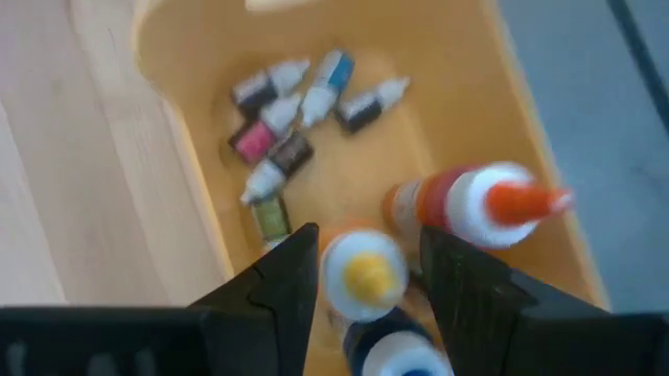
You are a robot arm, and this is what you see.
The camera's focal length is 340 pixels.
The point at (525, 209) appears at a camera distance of 100 millimetres.
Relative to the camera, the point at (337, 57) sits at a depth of 199 millimetres.
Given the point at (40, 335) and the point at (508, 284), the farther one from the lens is the point at (508, 284).
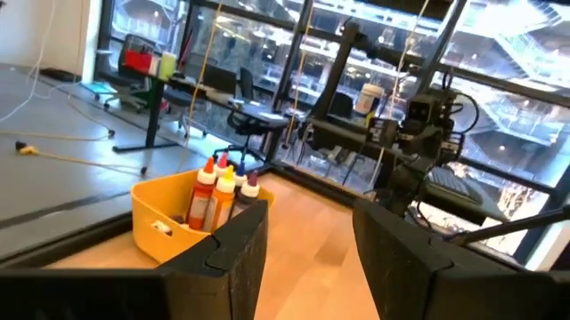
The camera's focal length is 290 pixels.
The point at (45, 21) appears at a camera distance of 3713 millimetres.
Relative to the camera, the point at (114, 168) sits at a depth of 2377 millimetres.
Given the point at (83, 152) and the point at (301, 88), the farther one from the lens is the point at (301, 88).
